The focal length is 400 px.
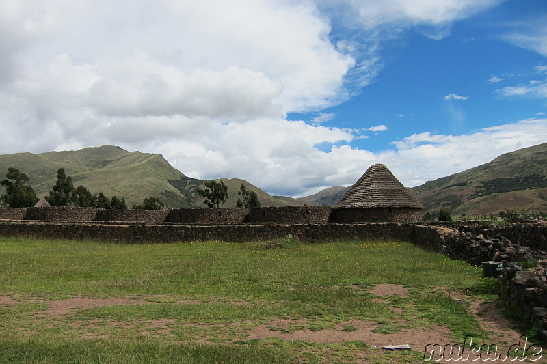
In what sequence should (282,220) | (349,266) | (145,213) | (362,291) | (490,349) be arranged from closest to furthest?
(490,349)
(362,291)
(349,266)
(282,220)
(145,213)

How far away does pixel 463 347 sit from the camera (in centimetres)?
536

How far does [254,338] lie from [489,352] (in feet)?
10.4

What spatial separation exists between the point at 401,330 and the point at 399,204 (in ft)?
63.9

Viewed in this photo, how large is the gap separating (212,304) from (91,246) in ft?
44.2

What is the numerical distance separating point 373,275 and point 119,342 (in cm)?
699

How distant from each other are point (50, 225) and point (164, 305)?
1757 cm

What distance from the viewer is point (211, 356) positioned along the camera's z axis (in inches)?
195

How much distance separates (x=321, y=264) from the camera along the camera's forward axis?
1272cm

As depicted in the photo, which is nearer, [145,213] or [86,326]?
[86,326]

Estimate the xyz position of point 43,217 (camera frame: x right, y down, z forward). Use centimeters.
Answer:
(-1774, 274, 3069)

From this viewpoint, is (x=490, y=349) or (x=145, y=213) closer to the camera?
(x=490, y=349)

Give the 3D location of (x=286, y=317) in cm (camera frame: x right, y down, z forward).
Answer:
(23, 237, 694)

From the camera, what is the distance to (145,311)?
745 centimetres

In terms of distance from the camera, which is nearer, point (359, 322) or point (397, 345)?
point (397, 345)

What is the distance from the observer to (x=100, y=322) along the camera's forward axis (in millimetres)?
6887

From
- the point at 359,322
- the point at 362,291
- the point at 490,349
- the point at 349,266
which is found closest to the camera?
the point at 490,349

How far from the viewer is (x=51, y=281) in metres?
10.9

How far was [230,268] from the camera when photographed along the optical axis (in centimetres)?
1242

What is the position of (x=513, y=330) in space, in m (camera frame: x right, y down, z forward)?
(3.58, 2.22, 5.93)

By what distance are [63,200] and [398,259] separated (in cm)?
5981

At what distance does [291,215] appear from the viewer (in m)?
26.2

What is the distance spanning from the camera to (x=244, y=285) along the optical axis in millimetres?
9789
